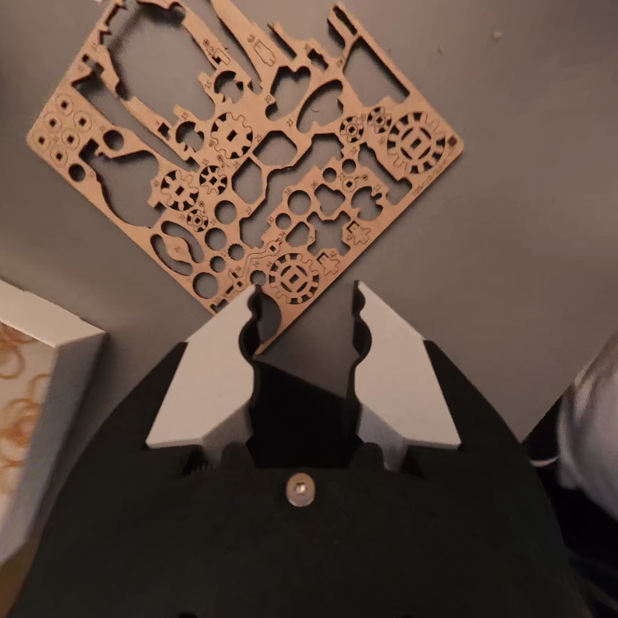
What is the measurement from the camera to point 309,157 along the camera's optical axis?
0.146m

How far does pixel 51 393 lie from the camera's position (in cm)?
14.6

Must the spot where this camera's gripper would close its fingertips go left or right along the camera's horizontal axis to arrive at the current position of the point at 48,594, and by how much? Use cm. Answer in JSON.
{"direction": "left", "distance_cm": 4.1}

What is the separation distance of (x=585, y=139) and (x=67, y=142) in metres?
0.283

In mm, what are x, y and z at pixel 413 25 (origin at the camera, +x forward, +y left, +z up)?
(132, -54, 145)

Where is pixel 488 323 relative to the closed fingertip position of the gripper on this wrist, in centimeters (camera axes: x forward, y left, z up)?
(0.2, -10.8, -2.3)

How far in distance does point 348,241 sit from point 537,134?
0.112 m

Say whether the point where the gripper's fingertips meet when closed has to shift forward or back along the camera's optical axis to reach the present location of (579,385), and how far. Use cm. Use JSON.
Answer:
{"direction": "forward", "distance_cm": 7.7}

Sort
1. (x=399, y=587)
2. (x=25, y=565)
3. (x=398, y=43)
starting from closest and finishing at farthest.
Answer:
(x=399, y=587) → (x=398, y=43) → (x=25, y=565)

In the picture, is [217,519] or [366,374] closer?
[217,519]

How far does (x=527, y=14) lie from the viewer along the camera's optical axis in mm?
129

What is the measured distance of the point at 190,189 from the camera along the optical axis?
15.0 cm

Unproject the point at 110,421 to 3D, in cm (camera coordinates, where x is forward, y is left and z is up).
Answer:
(6.7, 5.1, -2.9)

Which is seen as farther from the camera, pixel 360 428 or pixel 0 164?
pixel 0 164

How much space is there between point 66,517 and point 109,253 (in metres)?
0.154

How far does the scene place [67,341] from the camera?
0.142 metres

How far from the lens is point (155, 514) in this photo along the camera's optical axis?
4.7 centimetres

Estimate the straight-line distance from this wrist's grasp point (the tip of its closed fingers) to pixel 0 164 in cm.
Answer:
19.8

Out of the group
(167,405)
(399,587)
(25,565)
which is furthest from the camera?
(25,565)

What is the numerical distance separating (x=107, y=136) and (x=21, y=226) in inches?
3.10

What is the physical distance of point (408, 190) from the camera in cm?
14.6

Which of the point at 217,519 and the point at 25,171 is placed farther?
the point at 25,171

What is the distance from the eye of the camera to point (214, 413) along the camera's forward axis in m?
0.069

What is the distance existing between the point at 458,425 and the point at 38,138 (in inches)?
9.74

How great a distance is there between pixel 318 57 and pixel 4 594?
44.6 cm

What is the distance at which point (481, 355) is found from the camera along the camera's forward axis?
0.519 ft

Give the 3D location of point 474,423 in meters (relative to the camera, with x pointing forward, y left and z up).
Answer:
(0.065, -0.042, -0.029)
